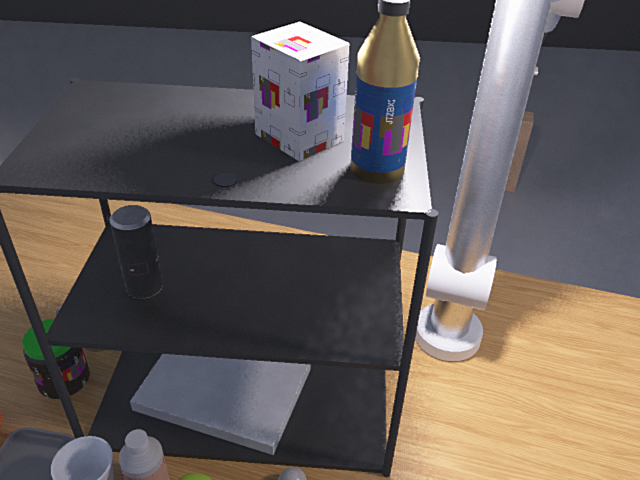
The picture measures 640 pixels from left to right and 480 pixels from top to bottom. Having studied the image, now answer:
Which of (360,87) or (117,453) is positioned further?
(117,453)

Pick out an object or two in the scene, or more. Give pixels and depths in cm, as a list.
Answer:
- box (223, 397): 103.8 cm

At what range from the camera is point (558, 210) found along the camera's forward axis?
8.605 ft

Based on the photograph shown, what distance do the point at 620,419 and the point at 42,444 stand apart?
961mm

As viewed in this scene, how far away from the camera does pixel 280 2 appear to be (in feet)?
12.89

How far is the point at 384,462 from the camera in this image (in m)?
0.95

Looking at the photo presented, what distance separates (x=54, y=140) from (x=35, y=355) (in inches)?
16.40

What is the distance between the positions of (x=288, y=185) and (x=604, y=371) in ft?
2.57

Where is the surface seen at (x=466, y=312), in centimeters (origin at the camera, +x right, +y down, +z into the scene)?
(26.1, 12.9, 111.3)

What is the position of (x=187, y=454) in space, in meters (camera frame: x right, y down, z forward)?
(-0.209, 0.338, 0.984)

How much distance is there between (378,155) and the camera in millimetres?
671

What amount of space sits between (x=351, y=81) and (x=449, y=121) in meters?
0.66

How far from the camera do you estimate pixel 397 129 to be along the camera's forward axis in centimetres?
65.4

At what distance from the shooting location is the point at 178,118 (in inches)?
31.37

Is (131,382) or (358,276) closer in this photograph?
(358,276)

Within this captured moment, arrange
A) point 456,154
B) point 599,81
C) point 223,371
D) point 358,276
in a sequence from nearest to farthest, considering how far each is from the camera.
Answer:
1. point 358,276
2. point 223,371
3. point 456,154
4. point 599,81

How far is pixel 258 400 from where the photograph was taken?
1035 millimetres

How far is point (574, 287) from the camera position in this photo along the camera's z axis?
132.1cm
